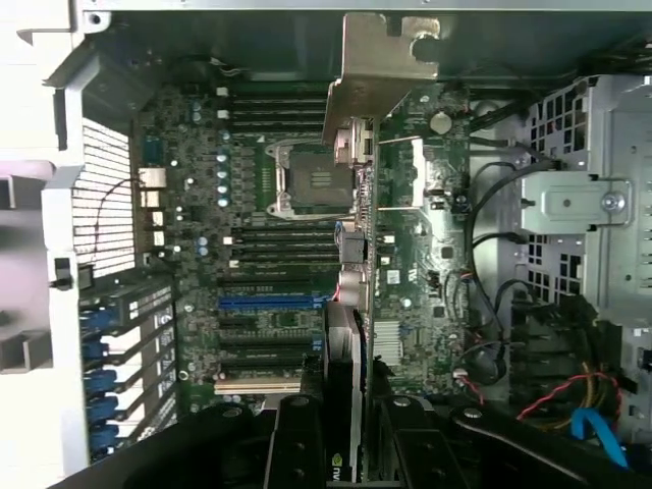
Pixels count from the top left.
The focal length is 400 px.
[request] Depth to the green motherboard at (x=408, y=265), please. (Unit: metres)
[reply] Depth: 0.388 m.
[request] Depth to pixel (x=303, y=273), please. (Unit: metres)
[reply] Depth: 0.385 m.
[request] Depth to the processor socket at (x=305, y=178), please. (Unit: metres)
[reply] Depth: 0.378 m.
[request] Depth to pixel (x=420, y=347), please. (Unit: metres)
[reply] Depth: 0.395 m.
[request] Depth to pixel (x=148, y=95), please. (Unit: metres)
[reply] Depth: 0.316 m.
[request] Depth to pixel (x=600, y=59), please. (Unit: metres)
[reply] Depth: 0.315 m.
